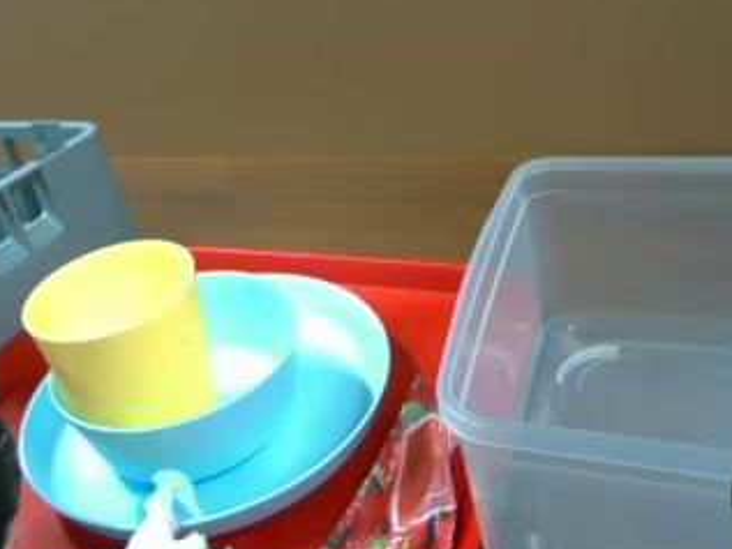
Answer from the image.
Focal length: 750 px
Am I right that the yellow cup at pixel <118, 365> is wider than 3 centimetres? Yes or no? yes
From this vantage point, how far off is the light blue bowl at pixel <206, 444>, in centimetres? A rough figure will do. approximately 31 centimetres
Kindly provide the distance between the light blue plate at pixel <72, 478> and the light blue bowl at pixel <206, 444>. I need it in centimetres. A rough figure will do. approximately 8 centimetres
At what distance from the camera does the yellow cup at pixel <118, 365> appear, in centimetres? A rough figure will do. approximately 30 centimetres
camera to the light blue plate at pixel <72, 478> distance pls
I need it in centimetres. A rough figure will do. approximately 34 centimetres
